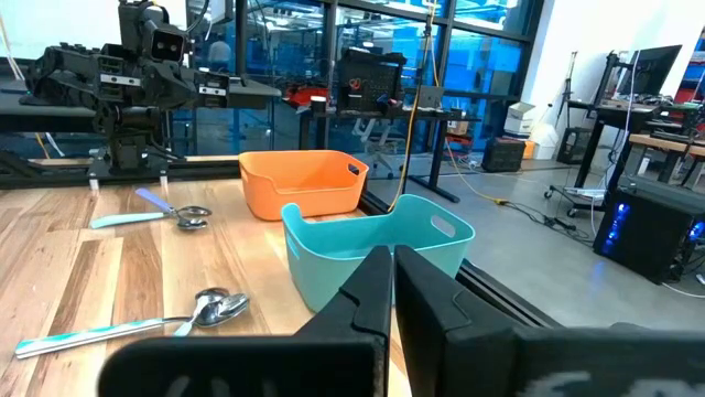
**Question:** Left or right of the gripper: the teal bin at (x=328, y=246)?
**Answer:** Left.

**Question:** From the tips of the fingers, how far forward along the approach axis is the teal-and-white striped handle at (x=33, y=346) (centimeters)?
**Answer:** 12.8 cm.

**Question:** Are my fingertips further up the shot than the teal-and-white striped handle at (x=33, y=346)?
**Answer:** Yes.

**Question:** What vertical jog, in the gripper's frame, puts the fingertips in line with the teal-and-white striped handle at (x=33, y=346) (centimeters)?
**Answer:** Down: 15.4 cm.

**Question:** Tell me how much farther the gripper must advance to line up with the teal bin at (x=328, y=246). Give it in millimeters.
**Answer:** 314 mm.

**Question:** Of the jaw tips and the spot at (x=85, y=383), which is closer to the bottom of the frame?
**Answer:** The spot at (x=85, y=383).

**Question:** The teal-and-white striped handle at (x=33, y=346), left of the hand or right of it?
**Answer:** Left.

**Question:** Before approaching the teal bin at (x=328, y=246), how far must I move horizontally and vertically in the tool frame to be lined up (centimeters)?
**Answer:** Left: 5.0 cm and down: 16.2 cm.

